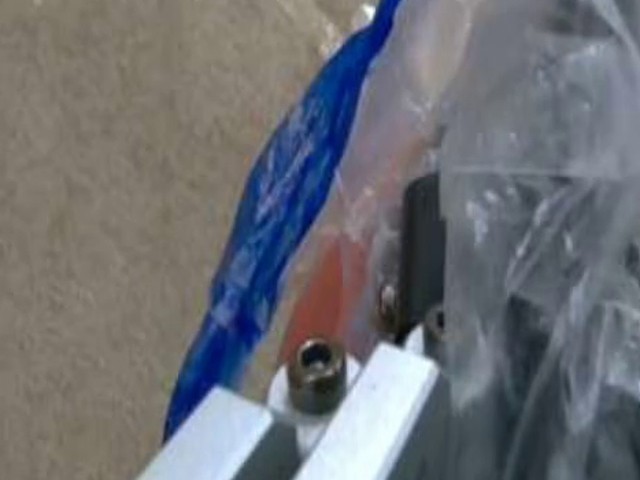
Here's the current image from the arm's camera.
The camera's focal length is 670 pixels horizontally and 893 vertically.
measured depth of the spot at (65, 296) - 17.8 inches
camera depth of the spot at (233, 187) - 21.4 inches
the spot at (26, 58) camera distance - 20.7 inches
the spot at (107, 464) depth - 16.4 inches
